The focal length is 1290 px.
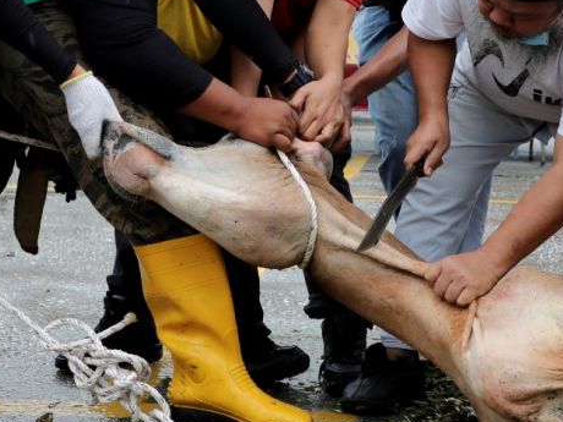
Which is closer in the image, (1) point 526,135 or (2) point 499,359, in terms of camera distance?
(2) point 499,359

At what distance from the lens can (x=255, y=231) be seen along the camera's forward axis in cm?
345

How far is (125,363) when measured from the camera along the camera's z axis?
3.73 meters

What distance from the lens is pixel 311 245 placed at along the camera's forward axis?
349 centimetres

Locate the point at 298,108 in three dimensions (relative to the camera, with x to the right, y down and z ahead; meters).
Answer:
(0.05, -0.29, 3.64)

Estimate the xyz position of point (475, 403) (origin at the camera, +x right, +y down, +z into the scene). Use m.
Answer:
(0.48, 0.47, 3.19)

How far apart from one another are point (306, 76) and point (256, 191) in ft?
1.49

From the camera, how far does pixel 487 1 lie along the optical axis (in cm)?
326

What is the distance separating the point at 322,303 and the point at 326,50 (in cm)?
82

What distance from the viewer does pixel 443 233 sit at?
4.05 m

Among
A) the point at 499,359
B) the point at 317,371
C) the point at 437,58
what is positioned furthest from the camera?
the point at 317,371

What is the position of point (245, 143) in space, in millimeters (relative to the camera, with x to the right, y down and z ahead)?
(-100, -187, 3575)

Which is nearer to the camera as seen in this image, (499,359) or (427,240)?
(499,359)

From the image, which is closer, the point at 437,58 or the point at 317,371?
the point at 437,58

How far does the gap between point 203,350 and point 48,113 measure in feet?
2.57

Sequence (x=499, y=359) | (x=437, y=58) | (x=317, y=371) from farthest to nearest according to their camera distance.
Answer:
(x=317, y=371) > (x=437, y=58) > (x=499, y=359)

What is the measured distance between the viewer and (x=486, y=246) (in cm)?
332

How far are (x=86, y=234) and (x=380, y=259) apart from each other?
11.5ft

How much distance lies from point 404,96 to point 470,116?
0.41 meters

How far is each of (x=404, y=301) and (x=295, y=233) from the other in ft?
1.14

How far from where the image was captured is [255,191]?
346 cm

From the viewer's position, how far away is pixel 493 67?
374 cm

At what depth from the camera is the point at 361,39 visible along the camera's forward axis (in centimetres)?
481
